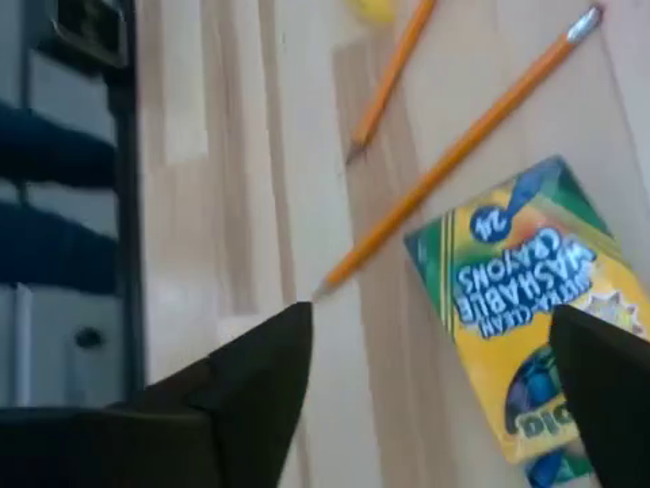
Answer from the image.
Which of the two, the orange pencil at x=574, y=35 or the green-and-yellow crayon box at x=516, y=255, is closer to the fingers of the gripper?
green-and-yellow crayon box
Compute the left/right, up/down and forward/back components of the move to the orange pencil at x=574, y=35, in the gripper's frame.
right 0.077 m, then up 0.076 m, then forward 0.130 m
